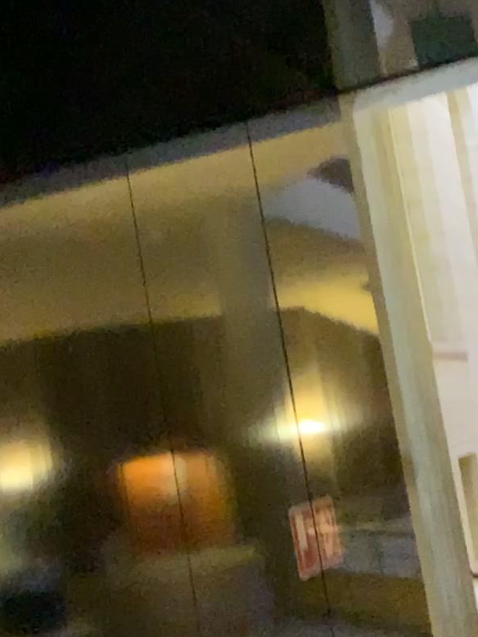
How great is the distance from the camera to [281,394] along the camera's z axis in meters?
3.03

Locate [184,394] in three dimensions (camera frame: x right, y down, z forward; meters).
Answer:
(-0.10, 0.14, 2.42)

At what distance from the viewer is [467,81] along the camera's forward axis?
382 cm

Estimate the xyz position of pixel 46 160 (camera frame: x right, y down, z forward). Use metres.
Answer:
(-0.31, -0.26, 2.06)

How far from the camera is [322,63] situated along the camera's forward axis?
3916mm

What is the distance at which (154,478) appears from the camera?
212 cm

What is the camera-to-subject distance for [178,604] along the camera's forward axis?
2.13 metres

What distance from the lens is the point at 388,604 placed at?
3.48m

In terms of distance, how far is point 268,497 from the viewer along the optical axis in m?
2.84

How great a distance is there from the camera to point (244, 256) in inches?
111

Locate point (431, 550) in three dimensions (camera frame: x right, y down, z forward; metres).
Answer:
(0.58, 0.70, 3.84)

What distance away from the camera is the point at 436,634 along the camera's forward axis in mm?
3901
